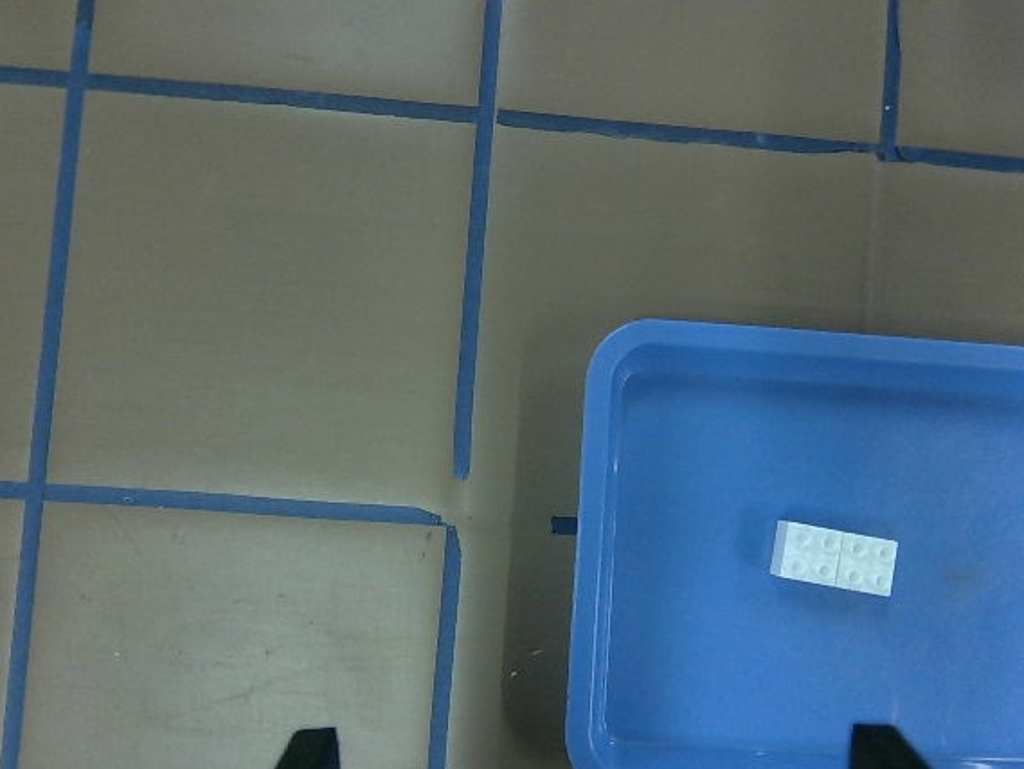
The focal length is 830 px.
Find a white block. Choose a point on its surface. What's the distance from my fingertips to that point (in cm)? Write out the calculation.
Where the fingertips would meet: at (598, 735), depth ≈ 16.0 cm
White block: at (810, 553), depth ≈ 47.8 cm
Forward = object depth - fingertip depth = 47.8 - 16.0 = 31.8 cm
Right of the fingertips ≈ 14.6 cm
Down from the fingertips ≈ 1.0 cm
Straight-line distance = sqrt(forward^2 + right^2 + down^2) = sqrt(31.8^2 + 14.6^2 + 1.0^2) = 35.0 cm
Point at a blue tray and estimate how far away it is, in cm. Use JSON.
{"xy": [722, 676], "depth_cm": 49.0}
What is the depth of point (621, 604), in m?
0.489
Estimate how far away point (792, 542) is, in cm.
47.8
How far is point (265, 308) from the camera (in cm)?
49.0
